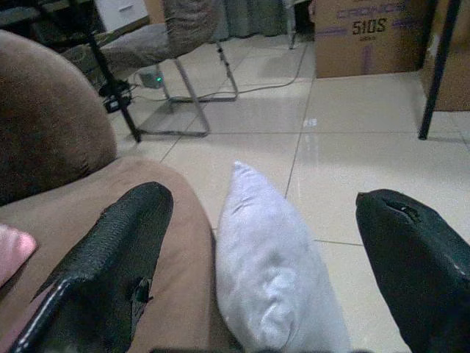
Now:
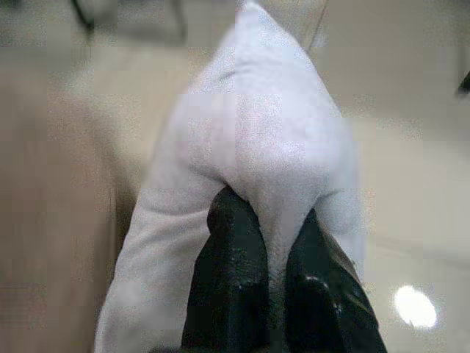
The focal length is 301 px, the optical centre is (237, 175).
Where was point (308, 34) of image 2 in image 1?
[296, 122]
